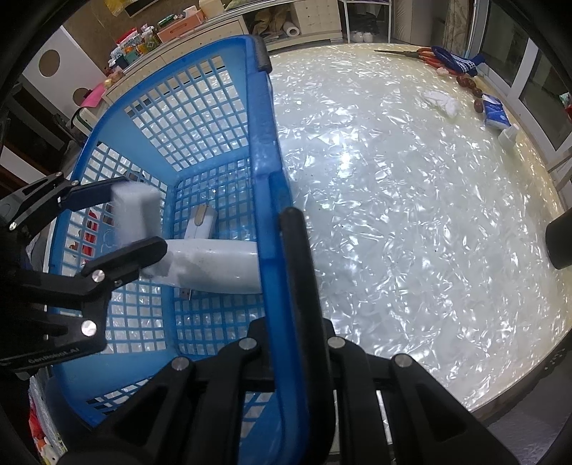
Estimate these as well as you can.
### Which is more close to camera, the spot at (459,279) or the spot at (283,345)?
spot at (283,345)

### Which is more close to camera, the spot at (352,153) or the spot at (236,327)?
spot at (236,327)

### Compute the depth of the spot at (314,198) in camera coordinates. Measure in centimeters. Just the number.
22.6

